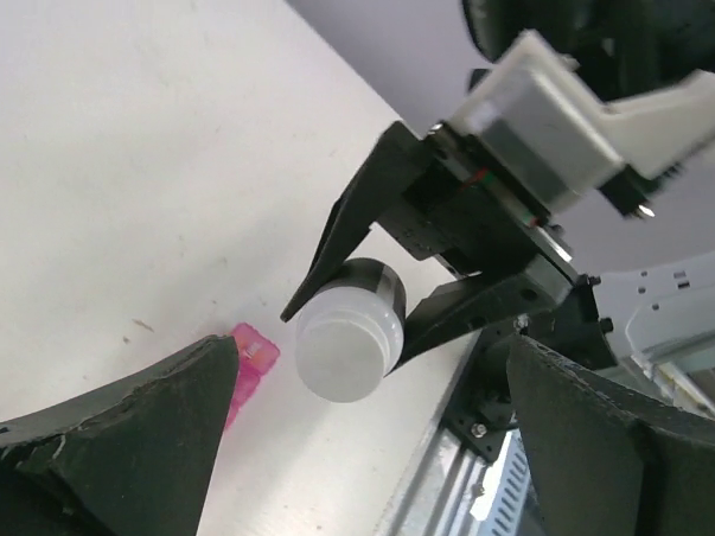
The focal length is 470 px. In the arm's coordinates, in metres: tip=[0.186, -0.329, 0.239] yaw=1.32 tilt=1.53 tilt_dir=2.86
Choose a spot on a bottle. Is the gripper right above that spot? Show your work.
Bottle: at (349, 332)
Where the gripper would land: (187, 487)
Error right in the image ≈ 0.010 m
Error up in the image ≈ 0.025 m
Image right, in the arm's axes = (cos(yaw), sin(yaw)) = (cos(1.32), sin(1.32)) = (0.248, 0.969)
Image up, in the arm's axes = (-sin(yaw), cos(yaw)) = (-0.969, 0.248)
Move = error right · image right + error up · image up = 0.010 · (0.248, 0.969) + 0.025 · (-0.969, 0.248) = (-0.022, 0.016) m
Target = tip + move = (0.186, -0.329) + (-0.022, 0.016) = (0.164, -0.313) m
Distance to move = √((-0.022)² + 0.016²) = 0.027 m
Lined up (within 0.02 m)? 0.027 ≥ 0.02, so no
